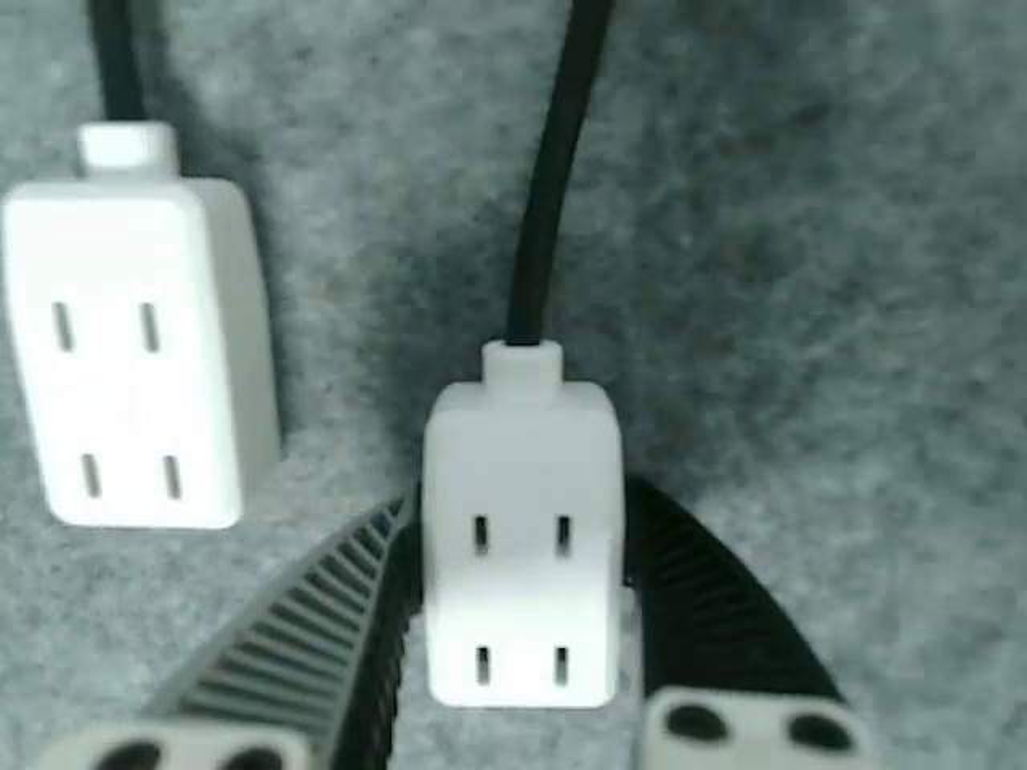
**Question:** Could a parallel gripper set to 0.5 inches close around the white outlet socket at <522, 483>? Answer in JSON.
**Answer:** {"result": false}

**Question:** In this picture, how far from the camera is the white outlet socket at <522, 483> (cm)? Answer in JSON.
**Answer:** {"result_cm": 10.2}

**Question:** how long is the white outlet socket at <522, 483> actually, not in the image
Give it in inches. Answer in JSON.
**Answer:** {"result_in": 2.2}

